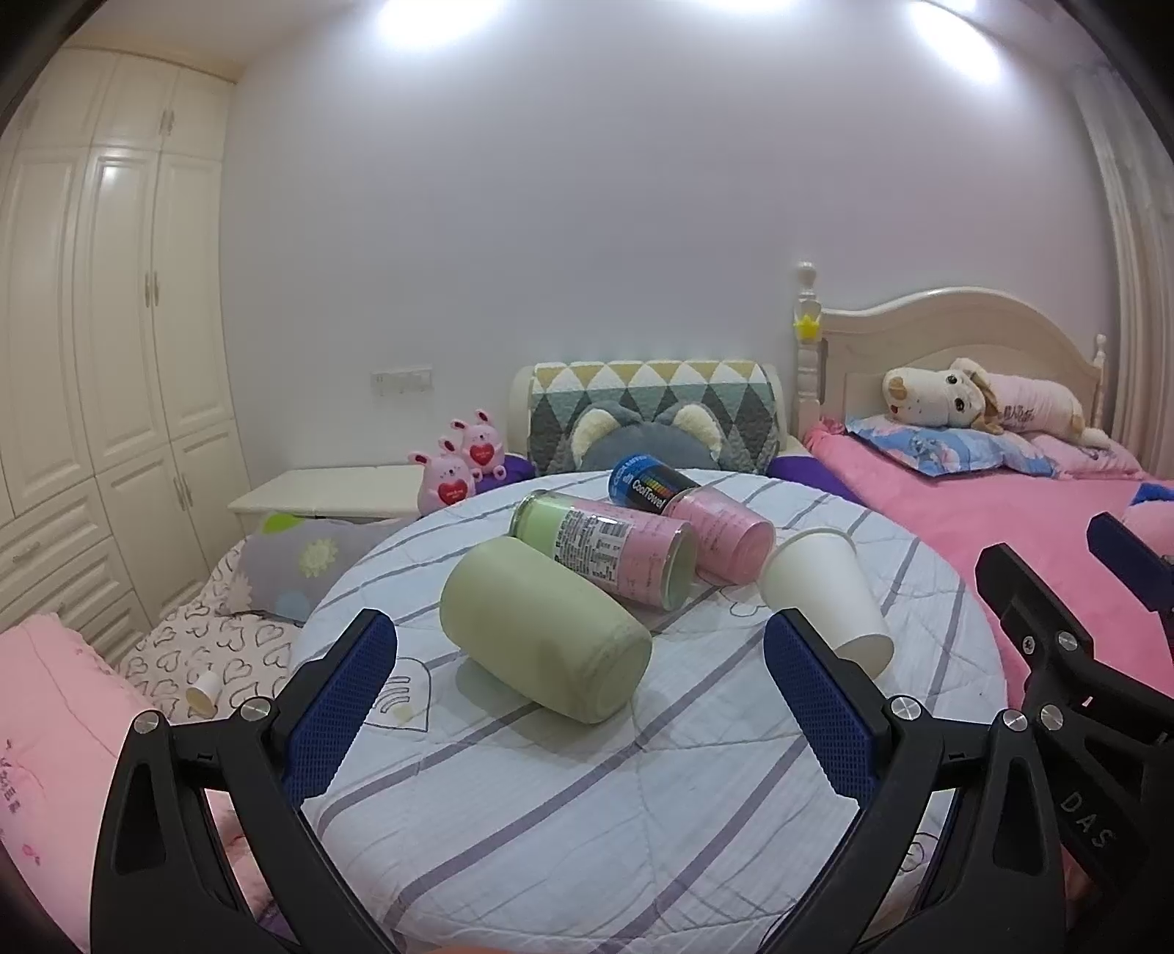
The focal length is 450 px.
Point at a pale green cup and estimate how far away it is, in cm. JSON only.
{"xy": [540, 632], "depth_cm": 21.1}
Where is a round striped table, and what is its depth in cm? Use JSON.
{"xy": [624, 793], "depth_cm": 17.1}
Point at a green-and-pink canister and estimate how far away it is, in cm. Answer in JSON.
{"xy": [610, 547], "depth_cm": 30.1}
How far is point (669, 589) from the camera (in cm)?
29.3
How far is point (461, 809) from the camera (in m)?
0.16
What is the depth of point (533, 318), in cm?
129.3
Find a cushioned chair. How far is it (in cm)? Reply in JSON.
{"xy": [654, 426], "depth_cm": 104.7}
